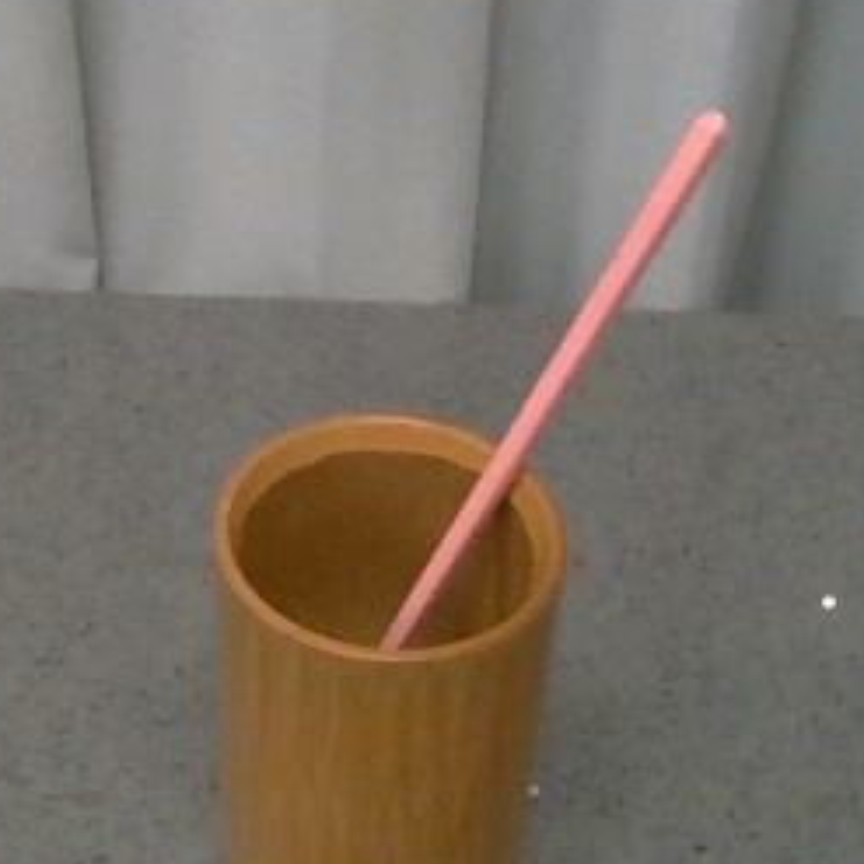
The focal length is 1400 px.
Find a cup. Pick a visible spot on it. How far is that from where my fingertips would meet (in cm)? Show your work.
Where the fingertips would meet: at (341, 560), depth ≈ 10.0 cm
Cup: at (376, 764), depth ≈ 30.6 cm
Forward = object depth − fingertip depth = 30.6 − 10.0 = 20.6 cm
Right of the fingertips ≈ 2.4 cm
Down from the fingertips ≈ 9.1 cm
Straight-line distance = √(forward² + right² + down²) = √(20.6² + 2.4² + 9.1²) = 22.6 cm
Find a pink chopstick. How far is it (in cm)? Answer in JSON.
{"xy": [708, 134], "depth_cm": 30.5}
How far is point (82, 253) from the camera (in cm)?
63.9
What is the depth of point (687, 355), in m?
0.60
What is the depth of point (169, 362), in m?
0.59
